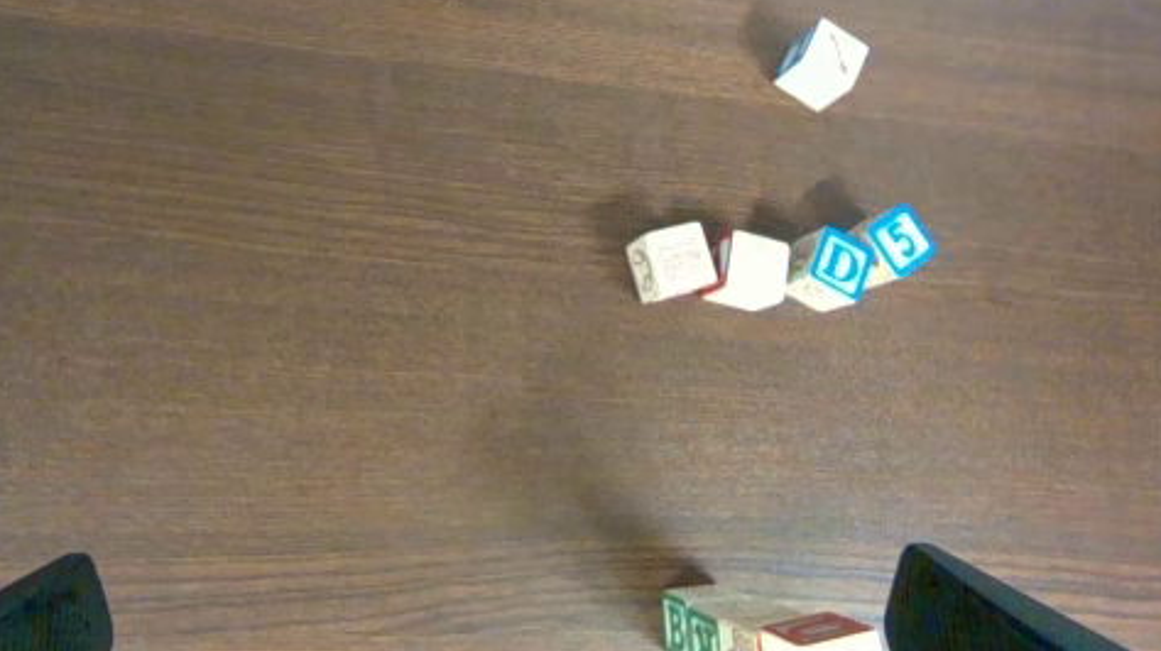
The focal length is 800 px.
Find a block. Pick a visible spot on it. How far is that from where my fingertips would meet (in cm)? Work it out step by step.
Where the fingertips would meet: pixel (496, 593), depth ≈ 9.5 cm
Block: pixel (826, 57), depth ≈ 41.6 cm
Forward = object depth − fingertip depth = 41.6 − 9.5 = 32.1 cm
Right of the fingertips ≈ 17.0 cm
Down from the fingertips ≈ -16.7 cm
Distance = √(forward² + right² + down²) = √(32.1² + 17.0² + (-16.7)²) = 40.0 cm
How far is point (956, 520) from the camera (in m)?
0.42
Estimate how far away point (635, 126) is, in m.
0.42
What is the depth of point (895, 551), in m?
0.41
